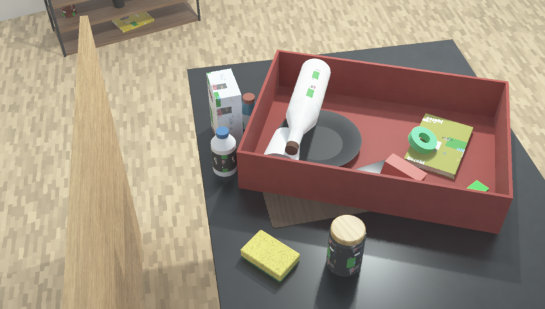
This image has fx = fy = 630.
Operator: Answer this for the image: the book @ 445,147 closer to the camera than the sponge @ 270,255? Return a boolean.
Robot: False
Operator: Answer this for the image: the box @ 225,103 closer to the camera than the spot at pixel 276,75? Return a boolean.
Robot: True
Operator: Answer this for the image: the spot at pixel 272,129 closer to the camera than the spot at pixel 508,259? Return a boolean.
Robot: False
Operator: How far is the bottle @ 306,102 from me, looking through this camera, in centimeters?
Robot: 149 centimetres.
Operator: Can you estimate how far the sponge @ 270,255 is from the box @ 225,103, in centimeters?
Robot: 38 centimetres.
Operator: Tell me the distance from the viewpoint to the spot at pixel 351,76. Measure in centimeters.
Robot: 170 centimetres.
